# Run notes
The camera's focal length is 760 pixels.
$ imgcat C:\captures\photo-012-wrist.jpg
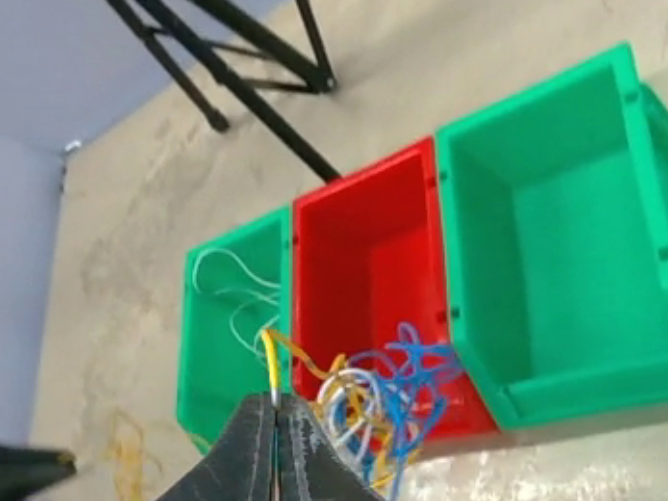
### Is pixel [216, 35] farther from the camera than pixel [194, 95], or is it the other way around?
pixel [216, 35]

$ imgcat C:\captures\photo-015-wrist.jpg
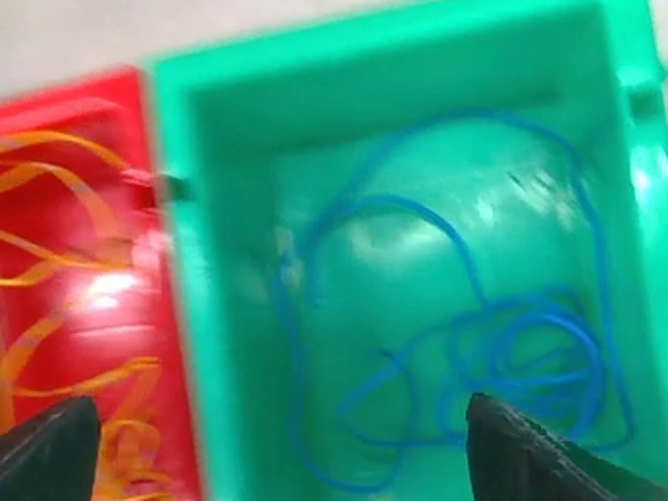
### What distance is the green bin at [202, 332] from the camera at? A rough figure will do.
8 in

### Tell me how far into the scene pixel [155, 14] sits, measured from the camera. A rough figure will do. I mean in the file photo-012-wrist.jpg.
21 in

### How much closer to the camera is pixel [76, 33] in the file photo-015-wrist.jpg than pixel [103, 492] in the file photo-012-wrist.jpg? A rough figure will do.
17 in

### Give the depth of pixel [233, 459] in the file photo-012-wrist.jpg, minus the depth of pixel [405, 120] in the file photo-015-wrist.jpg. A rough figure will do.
-6 in

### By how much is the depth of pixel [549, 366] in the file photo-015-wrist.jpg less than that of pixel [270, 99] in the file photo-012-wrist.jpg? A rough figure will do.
20 in

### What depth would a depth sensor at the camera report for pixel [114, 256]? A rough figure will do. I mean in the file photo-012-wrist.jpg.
34 in

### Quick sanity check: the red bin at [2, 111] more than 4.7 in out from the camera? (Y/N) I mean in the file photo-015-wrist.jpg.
Y

